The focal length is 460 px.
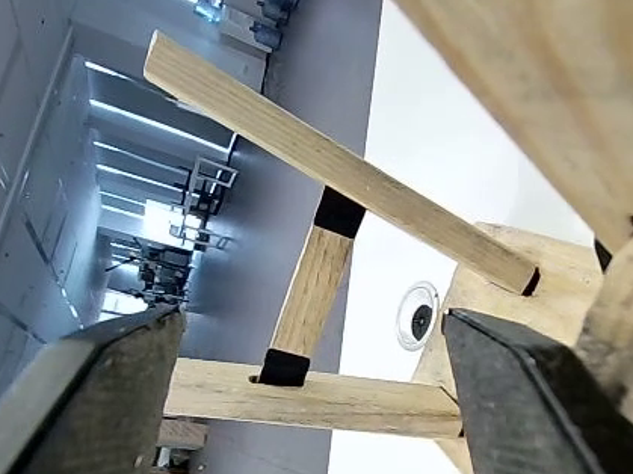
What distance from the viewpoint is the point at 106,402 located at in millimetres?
66

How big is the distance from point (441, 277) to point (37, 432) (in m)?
0.297

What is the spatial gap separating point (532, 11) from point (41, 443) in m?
0.070

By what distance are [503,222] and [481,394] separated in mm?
221

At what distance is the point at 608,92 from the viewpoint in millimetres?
48

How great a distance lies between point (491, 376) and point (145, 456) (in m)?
0.064

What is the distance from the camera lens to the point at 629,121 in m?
0.051

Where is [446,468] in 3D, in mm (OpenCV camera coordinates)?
(79, 140, 259)

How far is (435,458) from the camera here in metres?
0.270

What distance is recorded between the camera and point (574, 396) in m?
0.058

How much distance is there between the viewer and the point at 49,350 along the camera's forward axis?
0.221 ft

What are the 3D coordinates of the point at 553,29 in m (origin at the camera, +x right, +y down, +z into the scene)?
(0.022, -0.019, 0.045)

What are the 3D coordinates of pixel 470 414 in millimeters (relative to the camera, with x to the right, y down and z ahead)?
(30, 34, 83)

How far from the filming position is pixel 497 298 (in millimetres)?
261

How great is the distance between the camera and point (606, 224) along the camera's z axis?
7.8 centimetres

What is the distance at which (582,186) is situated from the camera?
0.070m
